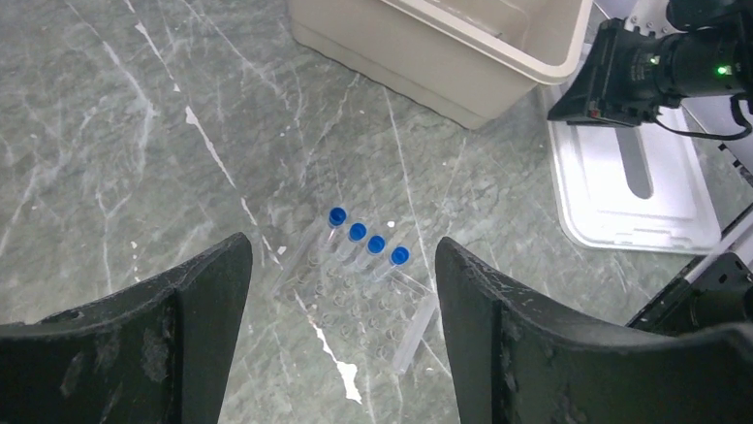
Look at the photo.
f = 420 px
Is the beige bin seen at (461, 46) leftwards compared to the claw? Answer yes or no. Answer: no
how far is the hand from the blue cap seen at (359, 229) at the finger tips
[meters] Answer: 0.176 meters
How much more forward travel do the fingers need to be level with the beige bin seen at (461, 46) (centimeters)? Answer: 24.8 centimeters
